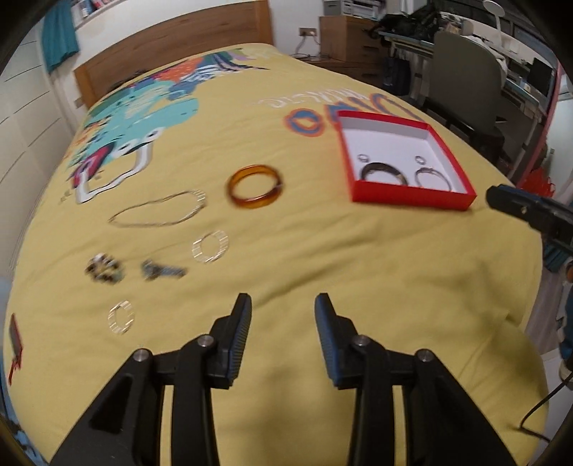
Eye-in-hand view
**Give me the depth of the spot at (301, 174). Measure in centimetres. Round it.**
~30 cm

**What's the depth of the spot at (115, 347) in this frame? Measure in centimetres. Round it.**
~19 cm

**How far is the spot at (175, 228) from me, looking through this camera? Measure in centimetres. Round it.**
~27 cm

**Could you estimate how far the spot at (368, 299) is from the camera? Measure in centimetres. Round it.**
~20 cm

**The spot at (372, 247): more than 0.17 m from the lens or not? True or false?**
true

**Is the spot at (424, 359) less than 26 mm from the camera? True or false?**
false

